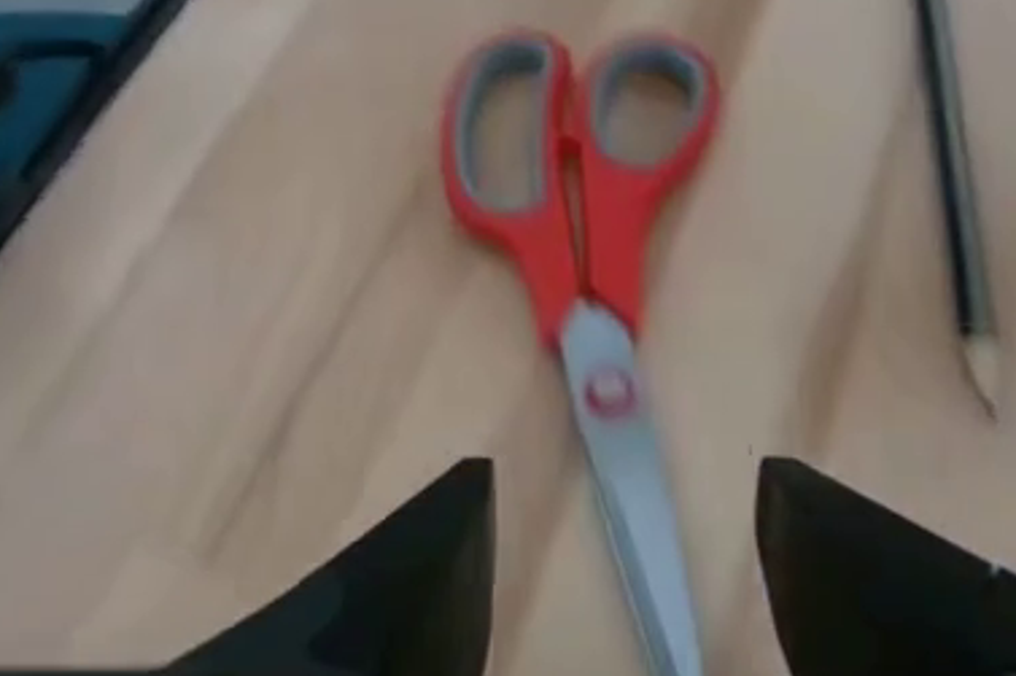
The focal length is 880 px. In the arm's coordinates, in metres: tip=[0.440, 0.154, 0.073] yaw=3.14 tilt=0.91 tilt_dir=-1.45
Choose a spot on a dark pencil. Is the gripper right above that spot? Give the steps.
Dark pencil: at (944, 136)
Spot straight below the gripper: (654, 623)
Offset right in the picture ≈ 0.080 m
Offset up in the picture ≈ 0.114 m
Picture right, in the arm's axes = (cos(yaw), sin(yaw)) = (cos(3.14), sin(3.14)) = (-1.000, 0.002)
Picture up, in the arm's axes = (-sin(yaw), cos(yaw)) = (-0.002, -1.000)
Move = offset right × picture right + offset up × picture up = 0.080 × (-1.000, 0.002) + 0.114 × (-0.002, -1.000) = (-0.080, -0.114) m
Goal = tip + move = (0.440, 0.154) + (-0.080, -0.114) = (0.360, 0.040) m
Length of the move = √((-0.080)² + (-0.114)²) = 0.139 m
Lined up (within 0.02 m)? 0.139 ≥ 0.02, so no
